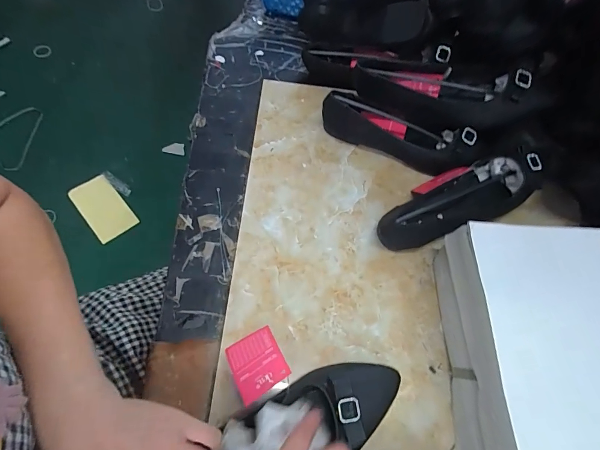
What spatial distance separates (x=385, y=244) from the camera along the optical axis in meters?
0.46

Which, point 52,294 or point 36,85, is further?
point 36,85

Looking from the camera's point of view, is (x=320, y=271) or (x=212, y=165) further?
(x=212, y=165)

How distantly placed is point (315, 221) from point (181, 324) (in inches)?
8.39

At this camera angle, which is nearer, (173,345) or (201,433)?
(201,433)

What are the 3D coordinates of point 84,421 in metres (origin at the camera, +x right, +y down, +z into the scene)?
(-0.160, 0.146, 0.260)

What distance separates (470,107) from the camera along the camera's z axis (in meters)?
0.49

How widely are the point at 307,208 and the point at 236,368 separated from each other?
0.22m

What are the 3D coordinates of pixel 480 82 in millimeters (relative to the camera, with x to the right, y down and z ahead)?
(260, -205, 502)

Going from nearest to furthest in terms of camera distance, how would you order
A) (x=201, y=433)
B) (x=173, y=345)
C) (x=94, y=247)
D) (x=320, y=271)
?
(x=201, y=433) < (x=173, y=345) < (x=320, y=271) < (x=94, y=247)

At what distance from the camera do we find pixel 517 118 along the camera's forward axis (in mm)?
490

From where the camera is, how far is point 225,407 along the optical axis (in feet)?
1.21

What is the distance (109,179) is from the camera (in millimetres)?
1281

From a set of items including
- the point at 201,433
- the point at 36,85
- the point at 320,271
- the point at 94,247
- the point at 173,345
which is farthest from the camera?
the point at 36,85

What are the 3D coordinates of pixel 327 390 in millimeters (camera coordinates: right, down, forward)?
(27, 163, 344)

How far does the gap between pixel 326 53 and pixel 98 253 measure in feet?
3.59

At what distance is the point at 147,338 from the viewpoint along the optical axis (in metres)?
0.48

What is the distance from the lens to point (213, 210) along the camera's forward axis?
18.90 inches

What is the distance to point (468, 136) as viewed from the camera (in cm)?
49.6

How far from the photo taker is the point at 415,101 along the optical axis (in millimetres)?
511

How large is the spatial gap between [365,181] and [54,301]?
1.304 ft

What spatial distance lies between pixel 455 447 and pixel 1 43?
2.07m

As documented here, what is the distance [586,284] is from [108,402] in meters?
0.52
